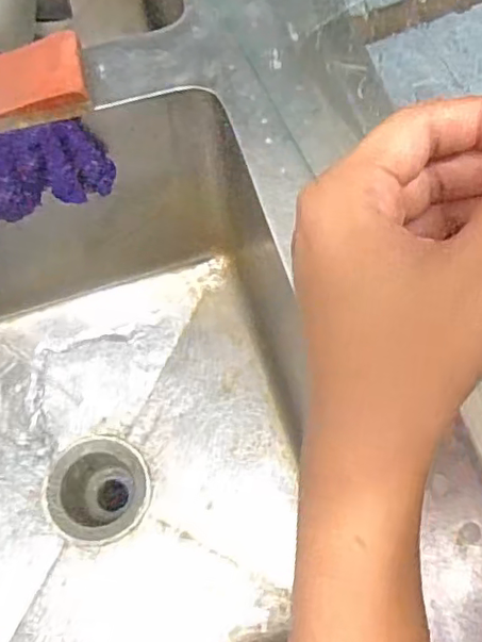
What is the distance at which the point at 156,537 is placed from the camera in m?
0.653

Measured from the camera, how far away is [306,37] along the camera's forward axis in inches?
18.82

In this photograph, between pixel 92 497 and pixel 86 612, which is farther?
pixel 92 497

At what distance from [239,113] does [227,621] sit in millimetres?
478

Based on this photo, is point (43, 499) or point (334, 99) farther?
point (43, 499)

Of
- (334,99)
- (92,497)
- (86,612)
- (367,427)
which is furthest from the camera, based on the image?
(92,497)

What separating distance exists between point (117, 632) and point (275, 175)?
0.478 meters

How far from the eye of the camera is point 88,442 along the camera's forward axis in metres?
0.681

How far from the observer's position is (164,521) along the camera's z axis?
65.8cm

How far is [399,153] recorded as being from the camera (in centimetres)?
16.9

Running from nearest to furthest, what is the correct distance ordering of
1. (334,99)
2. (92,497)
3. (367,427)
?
(367,427), (334,99), (92,497)

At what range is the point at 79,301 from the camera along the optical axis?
0.712 metres

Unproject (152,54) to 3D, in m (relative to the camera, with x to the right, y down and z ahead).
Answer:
(-0.067, -0.203, 0.487)

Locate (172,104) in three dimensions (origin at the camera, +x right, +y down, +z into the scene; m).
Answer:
(-0.052, -0.165, 0.489)

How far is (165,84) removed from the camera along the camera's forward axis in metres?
0.476

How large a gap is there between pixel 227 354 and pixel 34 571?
0.300 meters

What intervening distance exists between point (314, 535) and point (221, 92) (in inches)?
15.36

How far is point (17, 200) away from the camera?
1.760ft

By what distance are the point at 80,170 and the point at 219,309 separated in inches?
9.59

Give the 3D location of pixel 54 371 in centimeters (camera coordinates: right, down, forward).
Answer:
(-20.6, 5.6, 70.1)

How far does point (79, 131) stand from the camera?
0.494 metres

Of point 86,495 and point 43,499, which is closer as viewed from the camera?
point 43,499

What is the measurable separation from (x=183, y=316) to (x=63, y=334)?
5.32 inches
